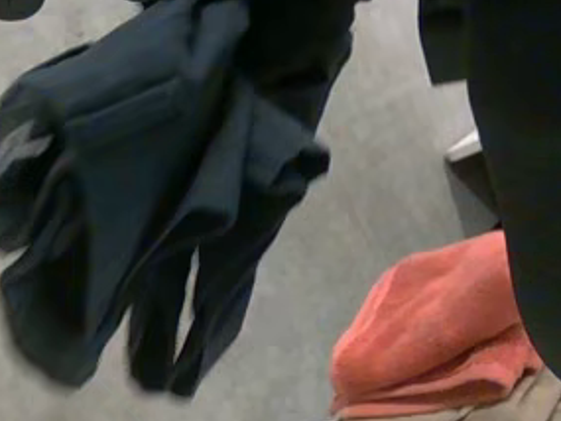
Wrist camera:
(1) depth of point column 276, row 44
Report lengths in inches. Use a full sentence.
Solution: From where the picture was taken, point column 276, row 44 is about 13.9 in away.
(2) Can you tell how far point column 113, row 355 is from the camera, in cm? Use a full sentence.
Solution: In this image, the depth of point column 113, row 355 is roughly 83.7 cm.
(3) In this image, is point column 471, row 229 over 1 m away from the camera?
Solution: Yep
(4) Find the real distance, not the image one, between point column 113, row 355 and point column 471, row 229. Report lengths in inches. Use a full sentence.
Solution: The straight-line distance between point column 113, row 355 and point column 471, row 229 is 44.3 in.
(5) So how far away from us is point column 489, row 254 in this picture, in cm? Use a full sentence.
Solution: The z-distance from the camera to point column 489, row 254 is 63.6 cm.
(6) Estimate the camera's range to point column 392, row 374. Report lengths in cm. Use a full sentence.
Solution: The camera is separated from point column 392, row 374 by 63.8 cm.
